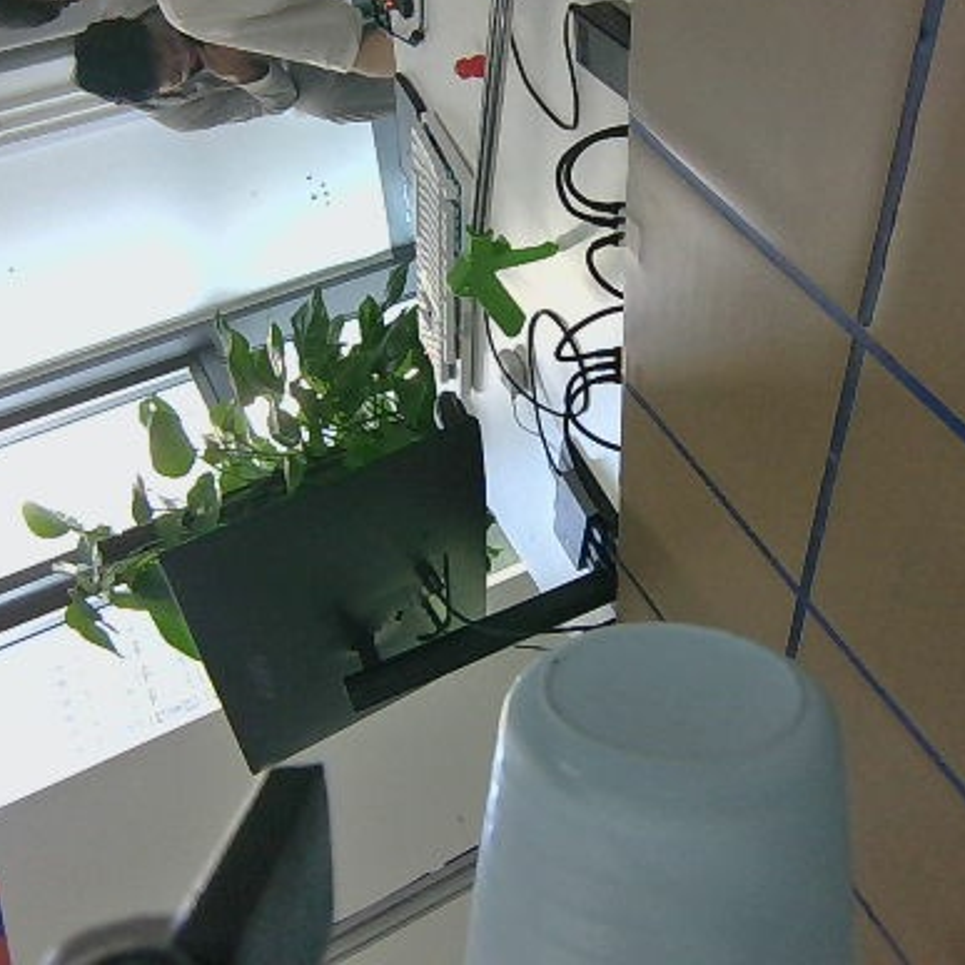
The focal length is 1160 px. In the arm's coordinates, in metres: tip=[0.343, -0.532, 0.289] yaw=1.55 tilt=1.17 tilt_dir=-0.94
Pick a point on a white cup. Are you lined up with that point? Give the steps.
White cup: pixel (667, 801)
Where the gripper would land if it went straight down: right of the picture
Gap right in the picture ≈ -0.006 m
Gap up in the picture ≈ -0.015 m
Picture right, in the arm's axes = (cos(yaw), sin(yaw)) = (cos(1.55), sin(1.55)) = (0.021, 1.000)
Picture up, in the arm's axes = (-sin(yaw), cos(yaw)) = (-1.000, 0.021)
Move = gap right × picture right + gap up × picture up = -0.006 × (0.021, 1.000) + (-0.015) × (-1.000, 0.021) = (0.015, -0.006) m
Target = tip + move = (0.343, -0.532) + (0.015, -0.006) = (0.358, -0.538) m
Length of the move = √(0.015² + (-0.006)²) = 0.016 m
Lined up (within 0.02 m)? 0.016 < 0.02, so yes
